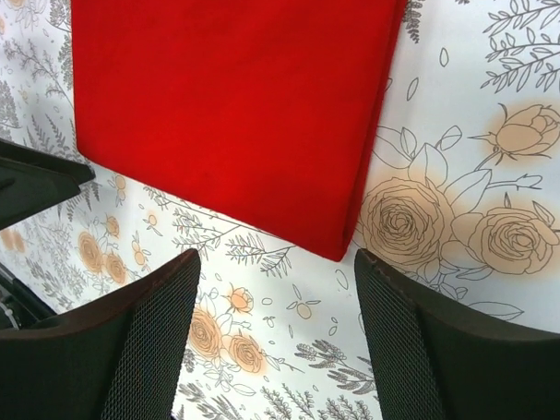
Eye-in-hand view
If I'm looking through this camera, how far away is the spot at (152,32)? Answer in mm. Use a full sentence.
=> The distance between the lens and the spot at (152,32) is 207 mm.
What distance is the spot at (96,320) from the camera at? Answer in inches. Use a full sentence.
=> In camera coordinates, the spot at (96,320) has a depth of 3.0 in.
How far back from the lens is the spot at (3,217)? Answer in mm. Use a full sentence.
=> Measured from the camera, the spot at (3,217) is 218 mm away.
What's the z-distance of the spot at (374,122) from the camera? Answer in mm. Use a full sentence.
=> Measured from the camera, the spot at (374,122) is 151 mm away.
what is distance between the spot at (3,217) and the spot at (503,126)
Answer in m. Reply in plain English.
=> Straight-line distance, the spot at (3,217) to the spot at (503,126): 0.265 m.
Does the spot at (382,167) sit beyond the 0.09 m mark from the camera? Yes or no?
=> Yes
